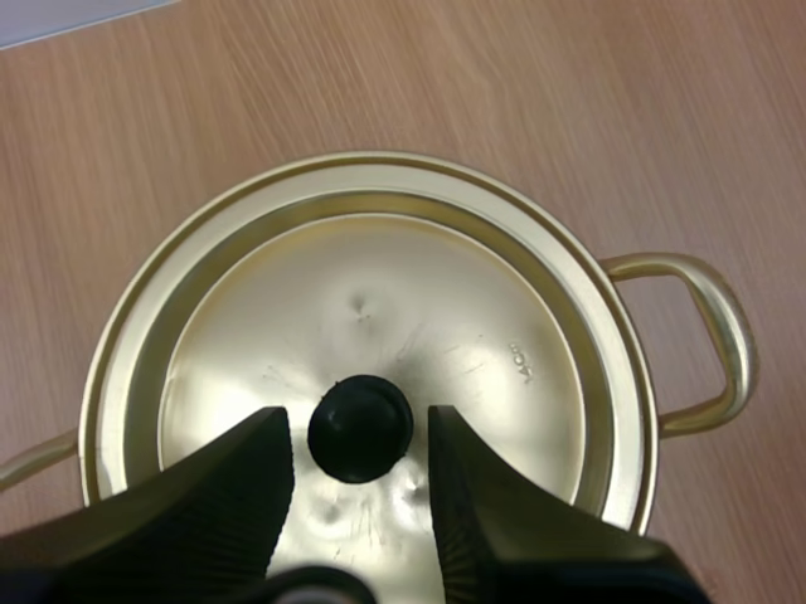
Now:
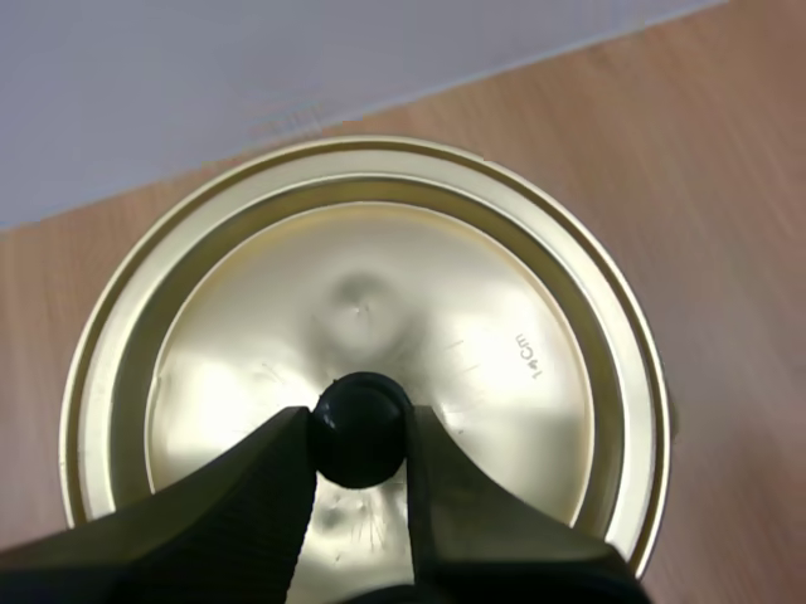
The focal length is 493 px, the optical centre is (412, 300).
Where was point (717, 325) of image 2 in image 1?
[776, 253]
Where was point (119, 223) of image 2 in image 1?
[0, 90]
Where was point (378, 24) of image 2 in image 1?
out of view
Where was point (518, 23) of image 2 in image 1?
out of view
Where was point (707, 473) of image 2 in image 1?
[748, 432]
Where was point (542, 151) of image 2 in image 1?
[572, 18]
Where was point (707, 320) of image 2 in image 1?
[765, 246]
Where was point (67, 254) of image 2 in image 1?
out of view
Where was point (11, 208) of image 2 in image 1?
out of view
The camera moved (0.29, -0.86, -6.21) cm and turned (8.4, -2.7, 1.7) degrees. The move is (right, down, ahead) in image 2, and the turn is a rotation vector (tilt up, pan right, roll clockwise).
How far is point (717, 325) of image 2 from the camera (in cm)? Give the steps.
In image 1: (776, 253)
Lens distortion: small
Corrected for the turn = (776, 253) rotated by (-8.4, 2.7, -1.7) degrees = (811, 314)
Parallax in x = 811 - 717 = 94 px
Pixels from centre = 811 - 412 = 399 px
Depth = (focal length × move right - pixels from centre × move ahead) / parallax = (493 × 0.29 - 399 × (-6.21)) / 94 = (142.97 - (-2477.79)) / 94 = 2620.76 / 94 = 27.9 cm
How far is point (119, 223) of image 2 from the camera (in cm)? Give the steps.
In image 1: (0, 90)
Lens distortion: small
Corrected for the turn = (0, 90) rotated by (-8.4, 2.7, -1.7) degrees = (51, 187)
Parallax in x = 51 - 119 = -68 px
Pixels from centre = 51 - 412 = -361 px
Depth = (focal length × move right - pixels from centre × move ahead) / parallax = (493 × 0.29 - (-361) × (-6.21)) / (-68) = (142.97 - 2241.81) / (-68) = -2098.84 / (-68) = 30.9 cm
